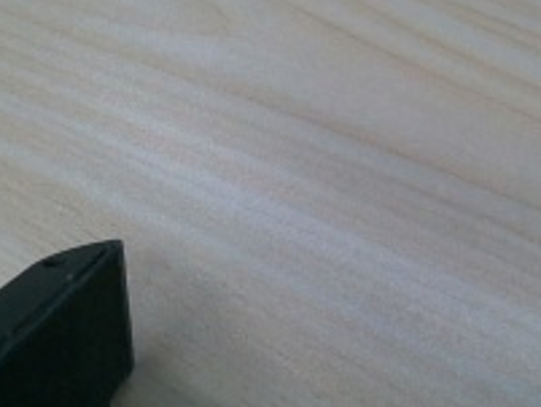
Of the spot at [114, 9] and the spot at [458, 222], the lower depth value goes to the spot at [458, 222].
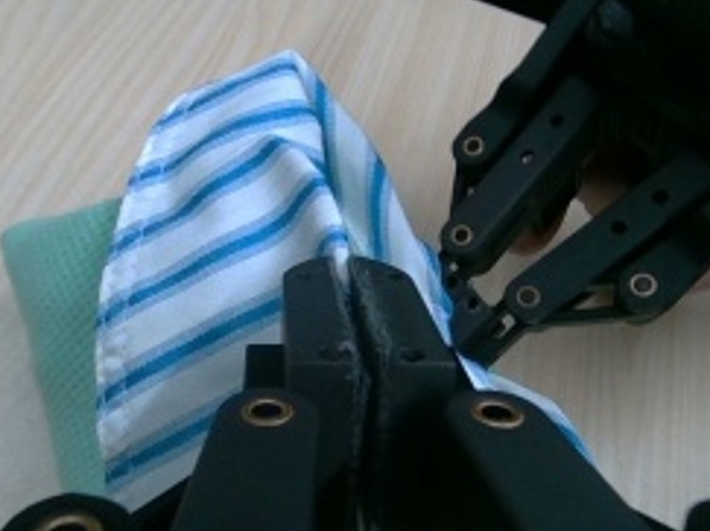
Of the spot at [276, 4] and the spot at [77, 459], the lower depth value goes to the spot at [77, 459].
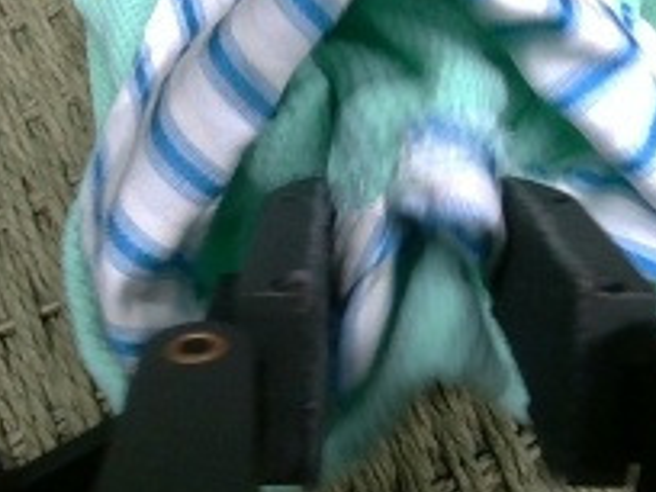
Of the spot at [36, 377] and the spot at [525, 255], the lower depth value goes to the spot at [525, 255].
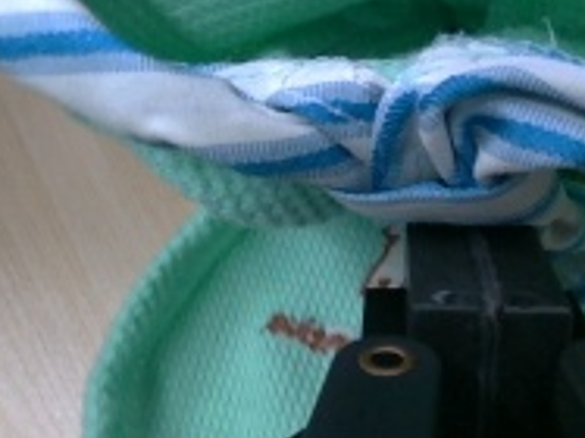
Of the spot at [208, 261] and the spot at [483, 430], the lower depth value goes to the spot at [483, 430].
